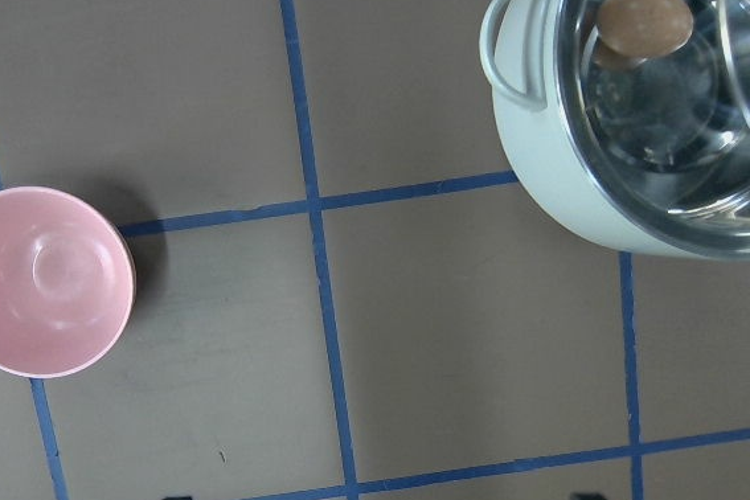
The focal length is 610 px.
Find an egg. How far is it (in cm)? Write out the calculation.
Location: (646, 21)
Endpoints: (597, 22), (693, 22)
Apparent size = 693 - 597 = 96 px
True size ≈ 6.0 cm
Distance from the camera = focal length × true size / apparent size = 610 × 6.0 / 96 = 38.1 cm
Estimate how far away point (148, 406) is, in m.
0.50
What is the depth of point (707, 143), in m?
0.44
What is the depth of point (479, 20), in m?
0.46
